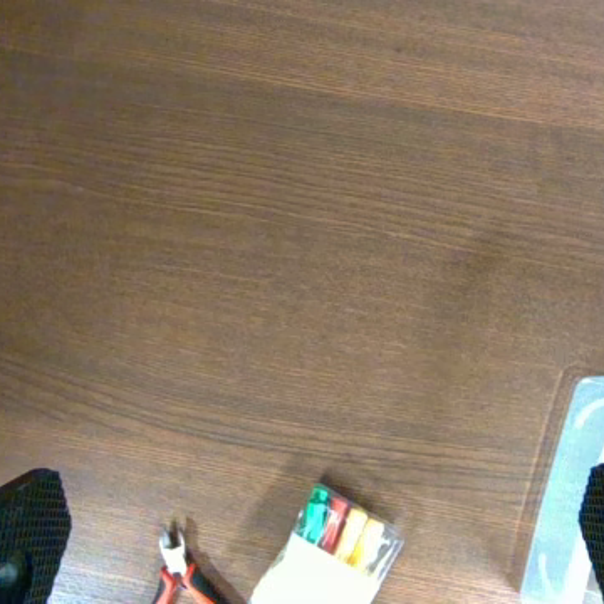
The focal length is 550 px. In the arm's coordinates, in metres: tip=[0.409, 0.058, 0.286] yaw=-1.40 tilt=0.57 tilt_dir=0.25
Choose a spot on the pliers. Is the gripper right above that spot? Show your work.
Pliers: pixel (180, 572)
Where the gripper would land: (348, 398)
Gap right in the image ≈ -0.116 m
Gap up in the image ≈ -0.119 m
Image right, in the arm's axes = (cos(yaw), sin(yaw)) = (cos(-1.40), sin(-1.40)) = (0.170, -0.985)
Image up, in the arm's axes = (-sin(yaw), cos(yaw)) = (0.985, 0.170)
Move = gap right * image right + gap up * image up = -0.116 * (0.170, -0.985) + (-0.119) * (0.985, 0.170) = (-0.137, 0.094) m
Target = tip + move = (0.409, 0.058) + (-0.137, 0.094) = (0.272, 0.152) m
Distance to move = sqrt((-0.137)^2 + 0.094^2) = 0.166 m
Lined up (within 0.02 m)? 0.166 >= 0.02, so no
